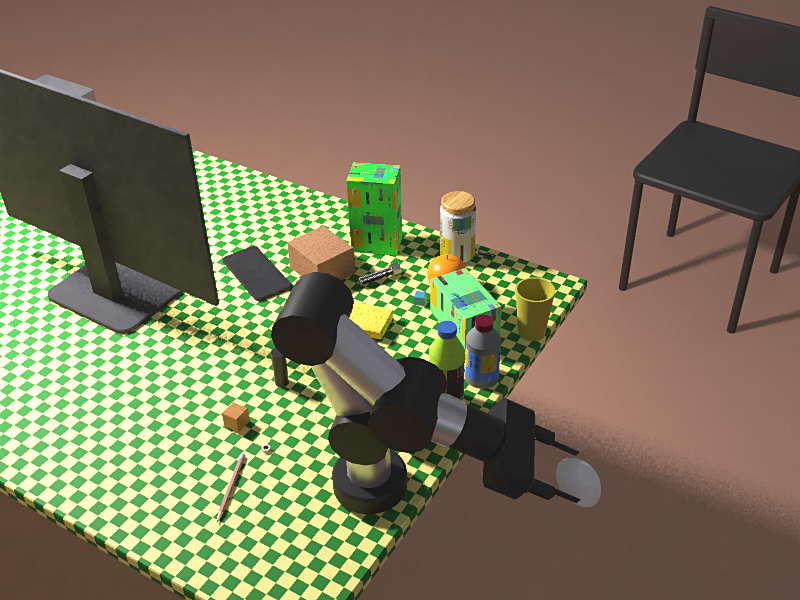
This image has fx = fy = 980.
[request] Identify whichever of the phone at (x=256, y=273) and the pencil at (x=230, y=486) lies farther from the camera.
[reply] The more distant is the phone.
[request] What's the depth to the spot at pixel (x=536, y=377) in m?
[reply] The spot at pixel (x=536, y=377) sits about 3.00 metres away.
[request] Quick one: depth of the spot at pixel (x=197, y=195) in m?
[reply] 1.56 metres.
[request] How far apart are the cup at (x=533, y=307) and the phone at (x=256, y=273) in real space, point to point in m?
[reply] Somewhere around 0.55 metres.
